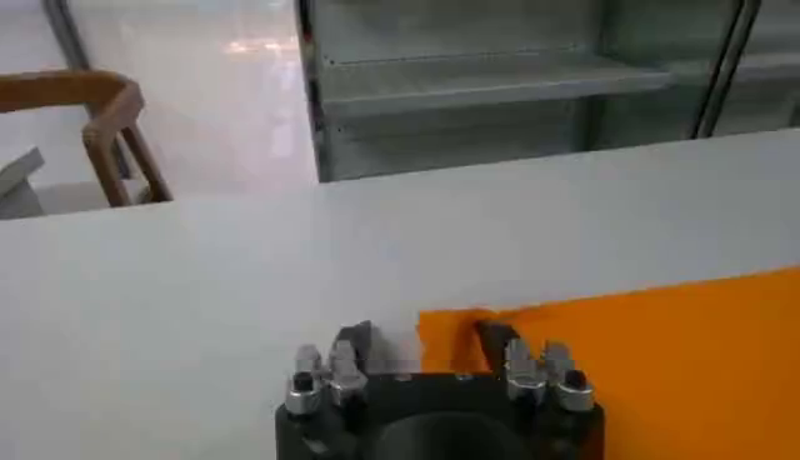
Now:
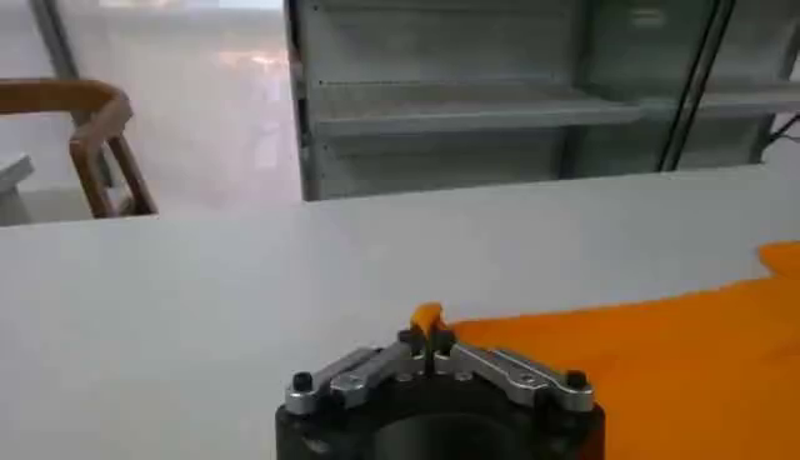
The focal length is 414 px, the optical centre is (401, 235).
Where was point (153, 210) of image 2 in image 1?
[168, 198]
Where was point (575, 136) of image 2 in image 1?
[600, 106]
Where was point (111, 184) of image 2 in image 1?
[128, 174]
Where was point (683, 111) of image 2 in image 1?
[719, 76]
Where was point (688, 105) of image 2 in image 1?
[725, 69]
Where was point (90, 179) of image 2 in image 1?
[105, 169]
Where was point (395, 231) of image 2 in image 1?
[414, 213]
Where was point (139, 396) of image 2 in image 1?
[140, 401]
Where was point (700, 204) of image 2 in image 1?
[751, 172]
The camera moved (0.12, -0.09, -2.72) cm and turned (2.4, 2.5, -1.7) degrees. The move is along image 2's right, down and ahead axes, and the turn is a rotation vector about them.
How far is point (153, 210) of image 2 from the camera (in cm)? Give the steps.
In image 1: (168, 198)
Lens distortion: small
Without the rotation = (168, 198) rotated by (-2.4, -2.5, 1.7) degrees = (145, 207)
Parallax in x = 145 - 153 = -8 px, too small to triangulate
Depth ≈ 121.7 cm
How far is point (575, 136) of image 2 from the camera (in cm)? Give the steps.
In image 1: (600, 106)
Lens distortion: small
Without the rotation = (600, 106) rotated by (-2.4, -2.5, 1.7) degrees = (579, 133)
Parallax in x = 579 - 575 = 4 px, too small to triangulate
Depth ≈ 144.9 cm
